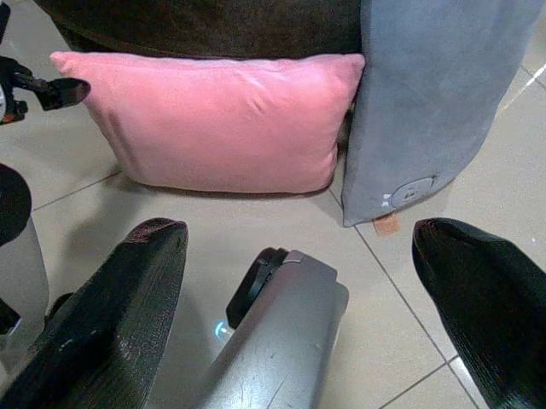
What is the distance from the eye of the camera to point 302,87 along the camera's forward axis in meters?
0.431

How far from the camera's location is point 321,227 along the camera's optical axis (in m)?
0.607

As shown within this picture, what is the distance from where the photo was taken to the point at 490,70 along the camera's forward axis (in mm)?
398

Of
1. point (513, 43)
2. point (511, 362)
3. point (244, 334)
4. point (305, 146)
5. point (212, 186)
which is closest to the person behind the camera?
point (511, 362)

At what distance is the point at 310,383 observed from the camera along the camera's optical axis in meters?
0.191

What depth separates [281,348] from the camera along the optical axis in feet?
0.655

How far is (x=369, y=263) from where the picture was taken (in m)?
0.589

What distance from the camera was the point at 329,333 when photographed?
0.223 m

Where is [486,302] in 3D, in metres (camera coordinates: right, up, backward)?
(0.044, -0.021, -0.071)

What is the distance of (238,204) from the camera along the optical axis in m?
0.616

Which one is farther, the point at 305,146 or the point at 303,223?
the point at 303,223

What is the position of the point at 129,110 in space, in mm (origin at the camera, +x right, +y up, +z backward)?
(-184, 118, -448)

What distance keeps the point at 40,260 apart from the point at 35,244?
3.2cm

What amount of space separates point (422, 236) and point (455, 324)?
0.023m

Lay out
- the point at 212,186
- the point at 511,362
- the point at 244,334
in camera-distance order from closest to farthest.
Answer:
the point at 511,362 < the point at 244,334 < the point at 212,186

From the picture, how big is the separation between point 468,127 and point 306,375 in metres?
0.417

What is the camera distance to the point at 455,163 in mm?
526

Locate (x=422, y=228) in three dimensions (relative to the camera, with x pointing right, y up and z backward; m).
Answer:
(0.041, -0.008, -0.095)

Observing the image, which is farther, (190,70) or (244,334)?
(190,70)

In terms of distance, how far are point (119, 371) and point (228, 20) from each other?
43.9 cm

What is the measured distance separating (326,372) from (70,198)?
58.5 cm

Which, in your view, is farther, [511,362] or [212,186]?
[212,186]

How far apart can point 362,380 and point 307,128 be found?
0.386 m
